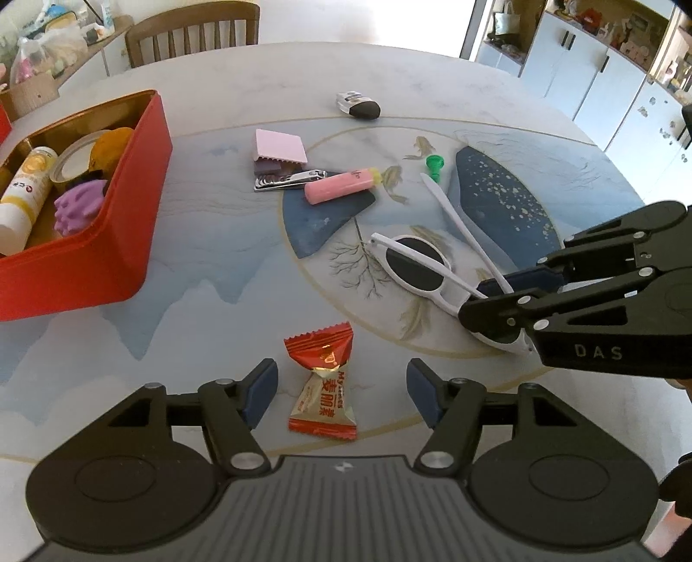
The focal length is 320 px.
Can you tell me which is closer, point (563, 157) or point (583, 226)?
point (583, 226)

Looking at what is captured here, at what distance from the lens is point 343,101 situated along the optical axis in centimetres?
30.5

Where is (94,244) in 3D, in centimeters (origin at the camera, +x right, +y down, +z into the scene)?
(-13.1, -2.3, 13.3)

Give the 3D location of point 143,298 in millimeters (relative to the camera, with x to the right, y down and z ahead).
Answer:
(-126, 7, 178)

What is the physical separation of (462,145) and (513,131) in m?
0.12

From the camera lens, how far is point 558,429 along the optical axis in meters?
0.06

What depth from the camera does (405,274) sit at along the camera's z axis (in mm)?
204

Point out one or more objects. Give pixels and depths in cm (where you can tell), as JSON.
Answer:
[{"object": "white bottle", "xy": [21, 194]}, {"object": "round patterned table", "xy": [216, 276], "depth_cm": 19.2}, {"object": "wooden chair", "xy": [194, 17]}, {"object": "purple toy", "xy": [80, 205], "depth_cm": 14.9}, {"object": "black pouch", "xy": [91, 176], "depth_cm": 16.3}, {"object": "pink tube", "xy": [340, 185], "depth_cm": 22.8}]

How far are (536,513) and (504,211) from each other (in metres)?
0.27

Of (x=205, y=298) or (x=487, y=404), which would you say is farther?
(x=205, y=298)

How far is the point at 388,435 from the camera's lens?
153 millimetres

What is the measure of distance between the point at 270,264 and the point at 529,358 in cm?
17.9

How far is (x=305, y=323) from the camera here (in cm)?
18.2

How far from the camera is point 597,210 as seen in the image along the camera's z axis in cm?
29.1

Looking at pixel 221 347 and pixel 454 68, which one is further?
pixel 454 68

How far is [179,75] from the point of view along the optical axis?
1.172 feet

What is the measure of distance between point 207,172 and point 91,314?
14.7 centimetres

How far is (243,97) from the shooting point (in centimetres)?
31.8
